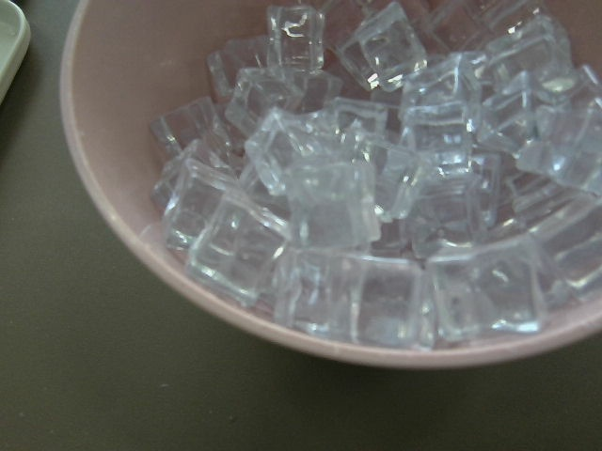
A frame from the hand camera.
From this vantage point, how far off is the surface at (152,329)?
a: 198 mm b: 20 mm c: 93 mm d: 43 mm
a
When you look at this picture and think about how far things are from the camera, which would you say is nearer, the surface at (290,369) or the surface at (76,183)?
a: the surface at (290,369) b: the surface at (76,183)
a
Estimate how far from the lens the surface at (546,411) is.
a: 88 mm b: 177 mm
b
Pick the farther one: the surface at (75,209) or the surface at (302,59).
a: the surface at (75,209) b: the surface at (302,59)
a
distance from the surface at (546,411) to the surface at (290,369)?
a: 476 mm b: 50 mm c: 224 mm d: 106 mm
d
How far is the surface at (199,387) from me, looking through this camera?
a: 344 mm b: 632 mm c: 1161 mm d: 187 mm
d
